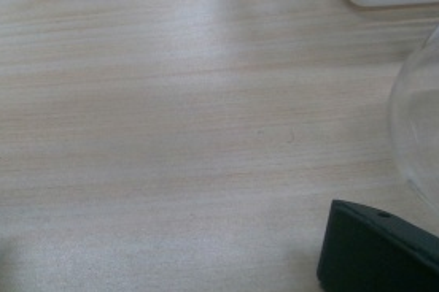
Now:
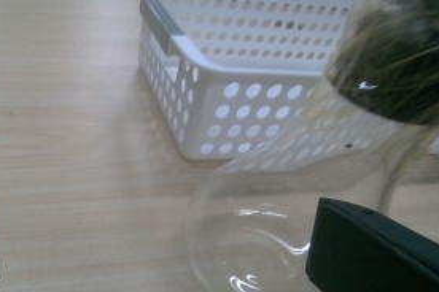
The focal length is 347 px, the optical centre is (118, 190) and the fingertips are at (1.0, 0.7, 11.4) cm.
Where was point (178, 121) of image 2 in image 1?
out of view
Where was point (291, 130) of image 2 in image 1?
out of view
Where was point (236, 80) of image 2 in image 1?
out of view
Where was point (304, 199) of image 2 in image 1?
out of view
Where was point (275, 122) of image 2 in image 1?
out of view
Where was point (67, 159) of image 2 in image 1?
[163, 13]
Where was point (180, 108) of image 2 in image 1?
out of view
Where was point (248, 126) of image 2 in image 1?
out of view
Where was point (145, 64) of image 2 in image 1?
out of view
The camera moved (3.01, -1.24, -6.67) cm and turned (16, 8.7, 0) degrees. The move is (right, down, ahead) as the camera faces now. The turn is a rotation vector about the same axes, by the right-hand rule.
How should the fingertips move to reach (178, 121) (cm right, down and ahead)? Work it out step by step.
In image 1: out of view, so can't triangulate
Depth ≈ 24.2 cm
Right of the camera = (x - centre x) × depth / focal length = (178 - 118) × 24.2 / 347 = 4.2 cm
Down from the camera = (y - centre y) × depth / focal length = (121 - 190) × 24.2 / 347 = -4.8 cm
Offset = (right, down, depth) - fingertips = (4.2, -4.8, 24.2) - (1.0, 0.7, 11.4) = (3.2, -5.5, 12.8) cm
Is that point where the fingertips would close? no
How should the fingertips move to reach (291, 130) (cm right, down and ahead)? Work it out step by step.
In image 1: out of view, so can't triangulate
Depth ≈ 23.3 cm
Right of the camera ≈ 11.8 cm
Down from the camera ≈ -4.1 cm
Offset = (right, down, depth) - fingertips = (11.8, -4.1, 23.3) - (1.0, 0.7, 11.4) = (10.8, -4.8, 11.9) cm
Is that point where the fingertips would close? no
